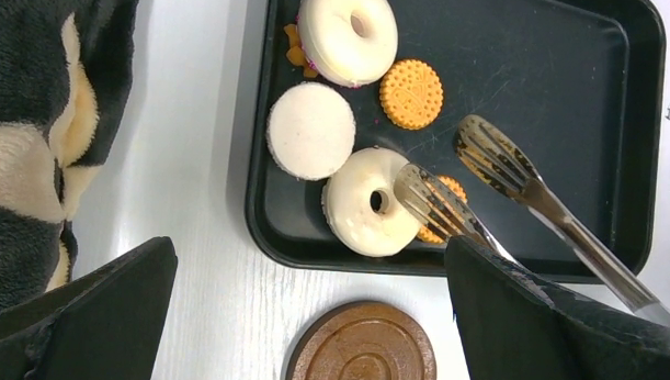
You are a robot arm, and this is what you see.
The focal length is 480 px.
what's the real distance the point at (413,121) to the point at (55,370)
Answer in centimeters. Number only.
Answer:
28.4
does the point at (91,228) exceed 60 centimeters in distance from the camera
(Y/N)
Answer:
N
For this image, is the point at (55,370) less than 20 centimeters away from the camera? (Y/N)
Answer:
Y
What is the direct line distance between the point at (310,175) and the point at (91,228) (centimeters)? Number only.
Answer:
13.0
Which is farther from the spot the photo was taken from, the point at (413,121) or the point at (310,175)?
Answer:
point at (413,121)
